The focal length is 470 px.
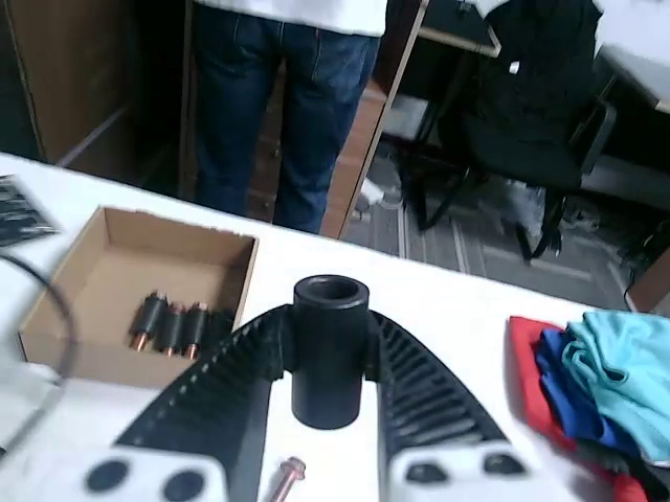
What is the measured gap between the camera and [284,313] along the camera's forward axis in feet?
0.42

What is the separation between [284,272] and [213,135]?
1.678 feet

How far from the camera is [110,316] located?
41.7 centimetres

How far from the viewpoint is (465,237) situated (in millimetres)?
1888

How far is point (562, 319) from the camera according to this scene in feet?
1.88

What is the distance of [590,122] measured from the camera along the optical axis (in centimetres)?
178.5

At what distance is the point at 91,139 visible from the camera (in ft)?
4.52

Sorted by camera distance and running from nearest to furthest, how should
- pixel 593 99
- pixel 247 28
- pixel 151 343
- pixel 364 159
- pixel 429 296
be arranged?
pixel 151 343, pixel 429 296, pixel 247 28, pixel 364 159, pixel 593 99

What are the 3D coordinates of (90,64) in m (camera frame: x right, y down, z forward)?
(-0.682, -0.503, 1.272)

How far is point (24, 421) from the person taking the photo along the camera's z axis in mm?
337

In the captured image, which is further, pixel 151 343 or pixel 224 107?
pixel 224 107

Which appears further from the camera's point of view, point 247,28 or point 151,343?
point 247,28

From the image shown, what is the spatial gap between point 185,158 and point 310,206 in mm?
520

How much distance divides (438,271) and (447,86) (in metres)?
1.45

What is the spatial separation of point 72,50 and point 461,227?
1.44 m

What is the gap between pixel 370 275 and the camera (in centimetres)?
54.5

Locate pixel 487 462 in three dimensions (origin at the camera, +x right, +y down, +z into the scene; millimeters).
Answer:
(23, 35, 77)
